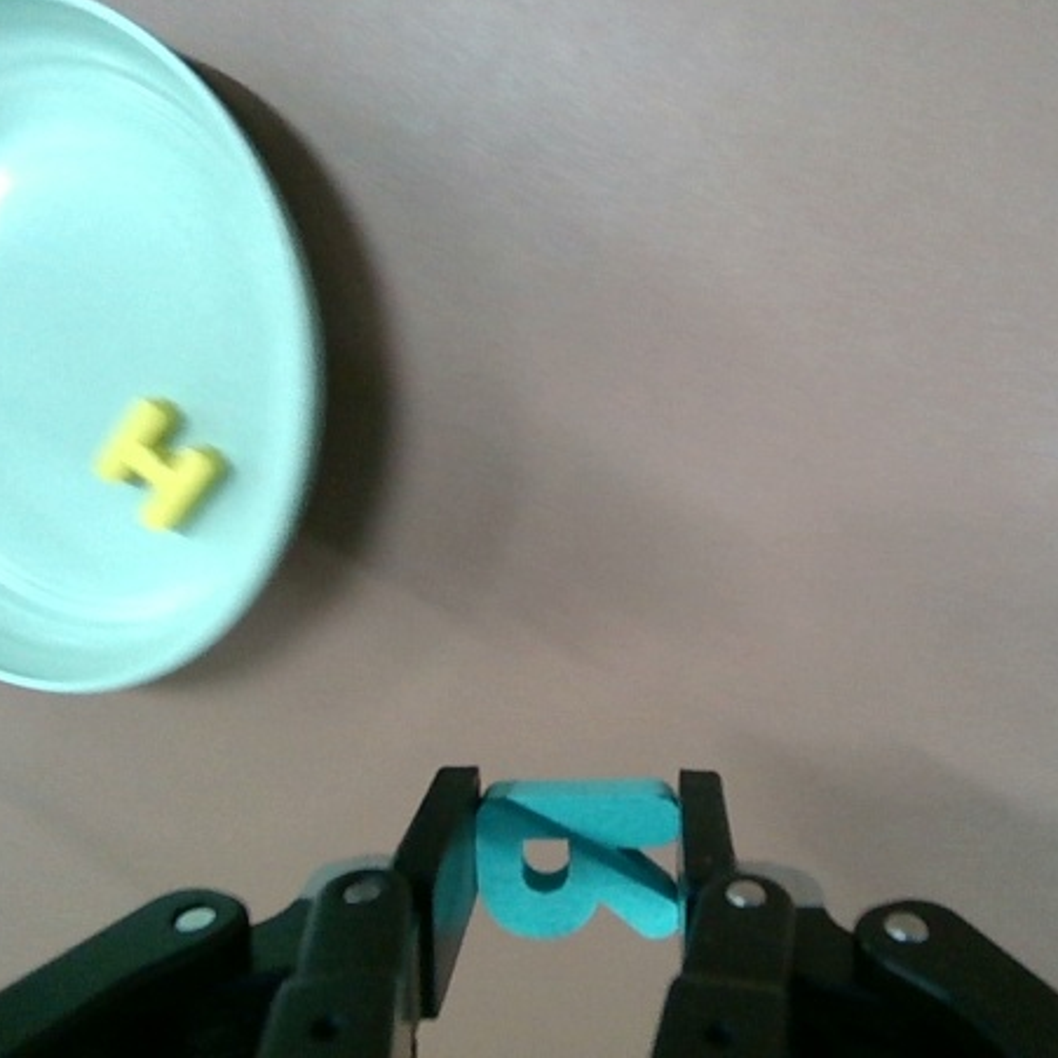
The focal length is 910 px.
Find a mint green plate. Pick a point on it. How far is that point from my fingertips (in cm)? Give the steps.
Where the fingertips would meet: pixel (576, 848), depth ≈ 16.4 cm
Mint green plate: pixel (87, 249), depth ≈ 27.0 cm
Ahead = object depth - fingertip depth = 27.0 - 16.4 = 10.6 cm
Right of the fingertips ≈ -15.3 cm
Down from the fingertips ≈ -13.9 cm
Straight-line distance = sqrt(ahead^2 + right^2 + down^2) = sqrt(10.6^2 + (-15.3)^2 + (-13.9)^2) = 23.2 cm
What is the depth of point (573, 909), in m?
0.15
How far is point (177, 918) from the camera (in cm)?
10.9
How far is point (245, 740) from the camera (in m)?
0.29
